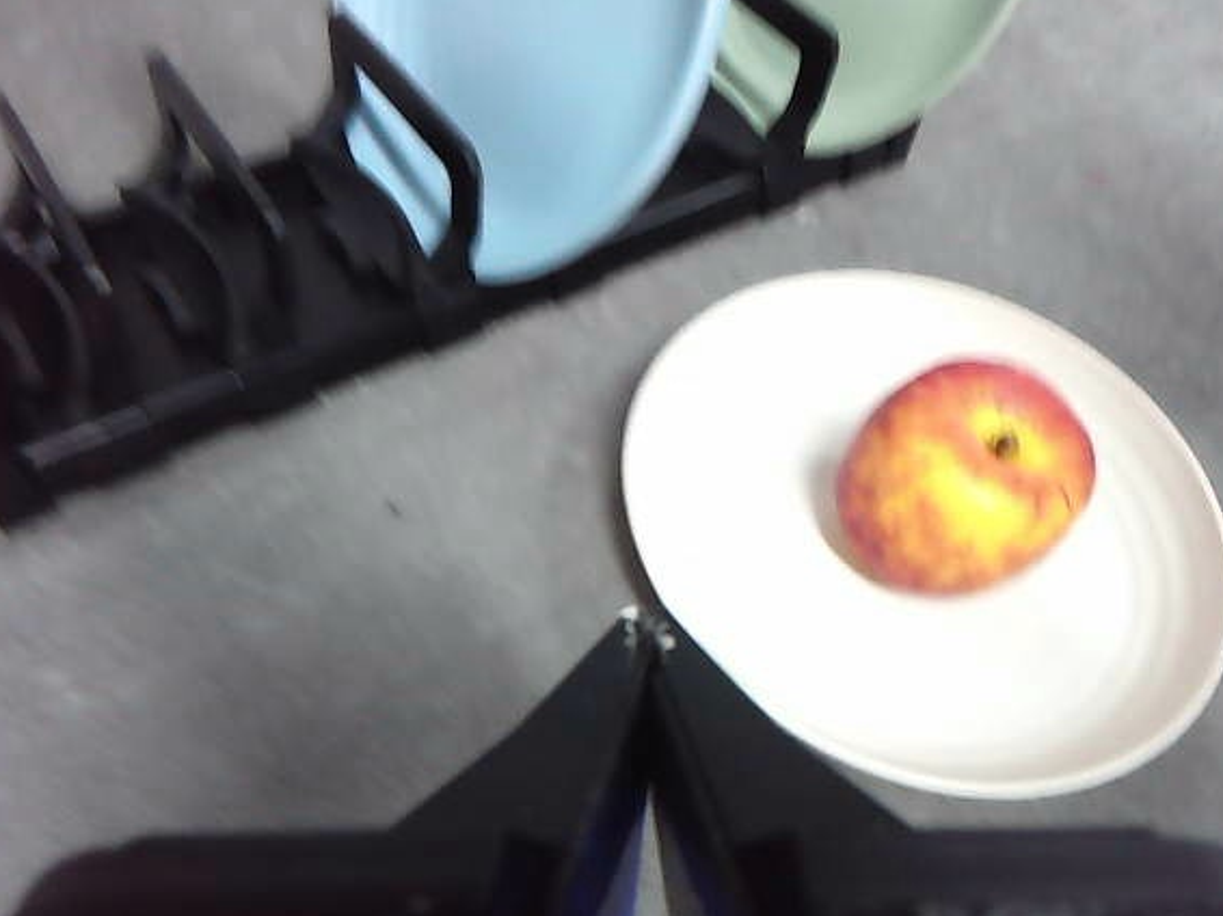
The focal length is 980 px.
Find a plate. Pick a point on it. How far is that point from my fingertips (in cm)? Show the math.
Where the fingertips would meet: at (646, 642), depth: about 13.3 cm
Plate: at (1042, 681), depth: about 31.1 cm
Ahead = object depth - fingertip depth = 31.1 - 13.3 = 17.8 cm
Right of the fingertips: about 12.5 cm
Down from the fingertips: about 4.8 cm
Distance = sqrt(ahead^2 + right^2 + down^2) = sqrt(17.8^2 + 12.5^2 + 4.8^2) = 22.3 cm
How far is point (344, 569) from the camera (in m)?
0.317
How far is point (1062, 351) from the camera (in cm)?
38.1
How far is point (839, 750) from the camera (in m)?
0.281
